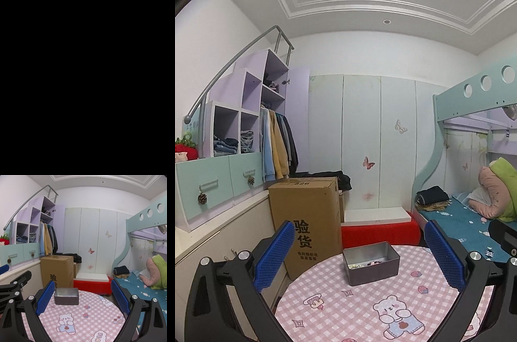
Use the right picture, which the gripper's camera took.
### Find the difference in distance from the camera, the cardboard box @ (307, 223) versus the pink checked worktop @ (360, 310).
0.76 m

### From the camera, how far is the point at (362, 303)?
0.29 m

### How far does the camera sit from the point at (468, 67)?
1.46 m

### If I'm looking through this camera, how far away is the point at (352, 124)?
1.65 m

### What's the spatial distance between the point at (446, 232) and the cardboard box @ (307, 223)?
1.03 m

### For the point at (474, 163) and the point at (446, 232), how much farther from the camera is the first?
0.60 m

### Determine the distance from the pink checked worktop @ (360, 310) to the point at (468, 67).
2.74 m

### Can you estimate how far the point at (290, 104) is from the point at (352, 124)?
0.70 m

